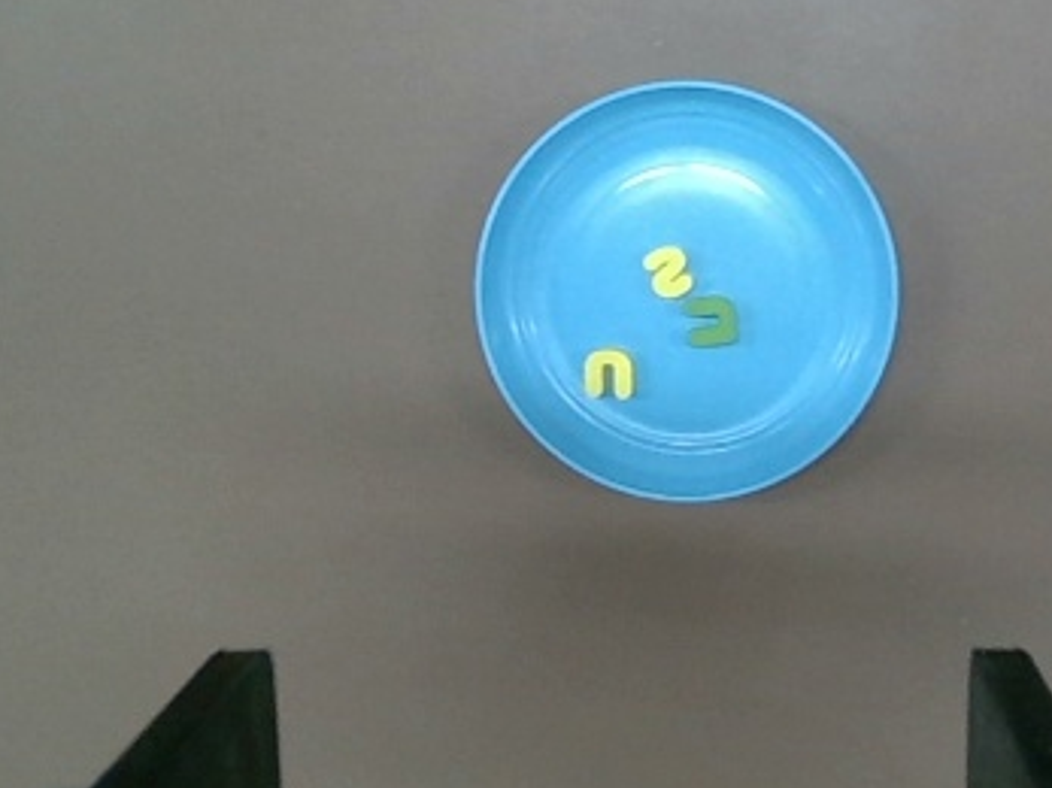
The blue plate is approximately 19.6 centimeters in width.
